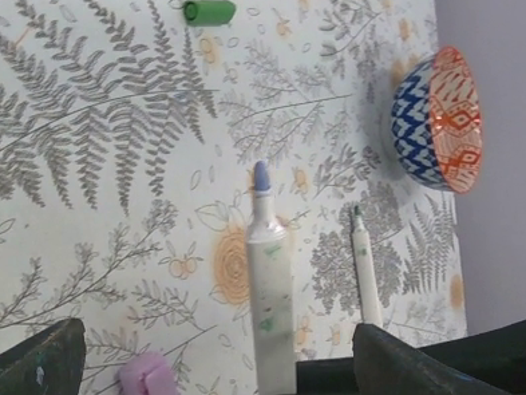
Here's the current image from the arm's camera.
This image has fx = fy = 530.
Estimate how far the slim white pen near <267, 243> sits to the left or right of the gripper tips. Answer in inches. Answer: right by 0.5 in
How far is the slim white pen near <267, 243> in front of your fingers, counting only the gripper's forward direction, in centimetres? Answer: 1.6 cm
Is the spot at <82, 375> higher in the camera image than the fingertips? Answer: no
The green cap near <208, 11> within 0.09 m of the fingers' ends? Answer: no
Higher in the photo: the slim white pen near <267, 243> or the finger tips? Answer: the slim white pen near <267, 243>
